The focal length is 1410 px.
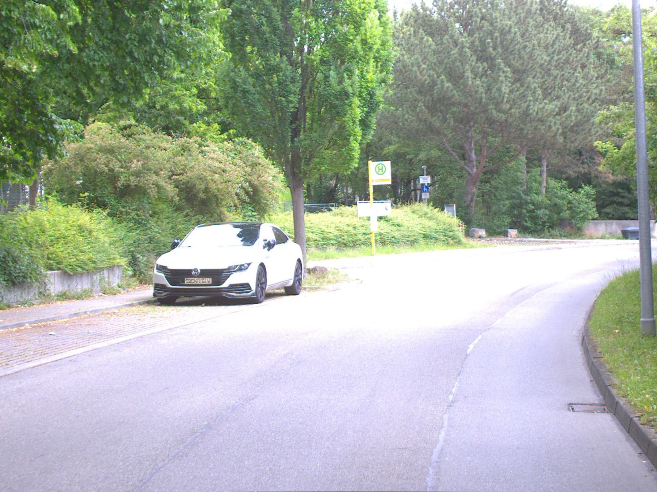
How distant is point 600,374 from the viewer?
1405 centimetres

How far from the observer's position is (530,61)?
235ft

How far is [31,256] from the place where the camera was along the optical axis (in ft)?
74.0

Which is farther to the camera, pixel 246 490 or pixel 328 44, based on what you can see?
pixel 328 44

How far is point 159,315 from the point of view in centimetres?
2130

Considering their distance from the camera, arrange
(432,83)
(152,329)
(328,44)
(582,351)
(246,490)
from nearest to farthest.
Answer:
(246,490), (582,351), (152,329), (328,44), (432,83)

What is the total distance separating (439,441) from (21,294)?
13.8 metres

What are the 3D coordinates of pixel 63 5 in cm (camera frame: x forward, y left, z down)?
(1944, 366, -330)

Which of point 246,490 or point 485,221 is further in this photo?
point 485,221

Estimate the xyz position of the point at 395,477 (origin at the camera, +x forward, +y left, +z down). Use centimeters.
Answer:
(836, -40, 137)

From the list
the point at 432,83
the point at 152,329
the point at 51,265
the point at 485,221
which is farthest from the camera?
the point at 485,221

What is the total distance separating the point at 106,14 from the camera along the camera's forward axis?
2064 centimetres

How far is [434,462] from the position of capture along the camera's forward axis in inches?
350

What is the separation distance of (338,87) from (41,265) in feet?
30.2

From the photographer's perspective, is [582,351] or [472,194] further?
[472,194]

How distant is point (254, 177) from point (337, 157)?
23.2 ft

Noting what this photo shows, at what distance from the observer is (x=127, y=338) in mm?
17158

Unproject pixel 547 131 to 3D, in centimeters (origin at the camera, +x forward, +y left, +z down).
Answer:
(7032, -1099, -568)

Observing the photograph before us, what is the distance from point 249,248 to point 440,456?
15534mm

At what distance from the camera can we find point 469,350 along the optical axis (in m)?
16.5

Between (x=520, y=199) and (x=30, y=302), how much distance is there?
57333 mm

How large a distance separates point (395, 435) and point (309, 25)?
20.5m

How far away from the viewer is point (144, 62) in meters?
20.2
